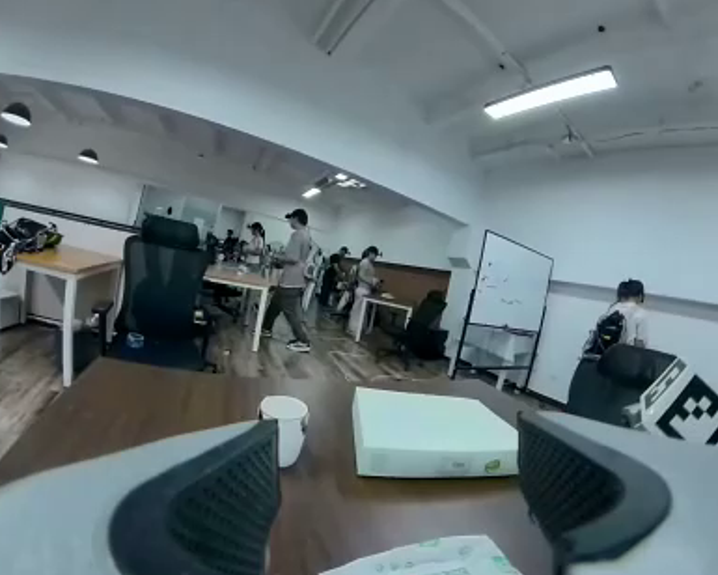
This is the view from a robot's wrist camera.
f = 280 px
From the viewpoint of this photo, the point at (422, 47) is 2.35 m away.
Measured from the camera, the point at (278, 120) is 2.64 m away.
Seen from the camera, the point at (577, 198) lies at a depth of 2.73 m.
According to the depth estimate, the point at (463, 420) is 0.53 m from the camera.
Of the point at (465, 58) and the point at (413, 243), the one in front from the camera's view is the point at (465, 58).
